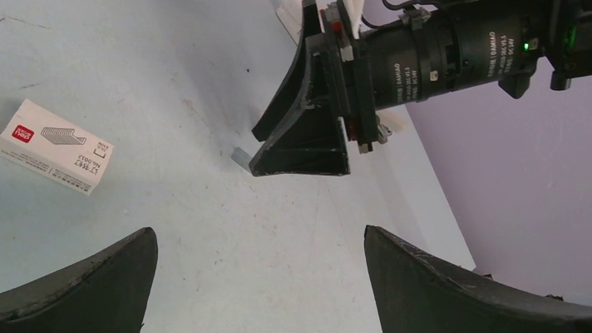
(1) Find the true width of the small white box. [cm] Number only.
Solution: 3.4
(2) In this picture, how far from the camera is the small white box? [cm] Number only.
Solution: 19.8
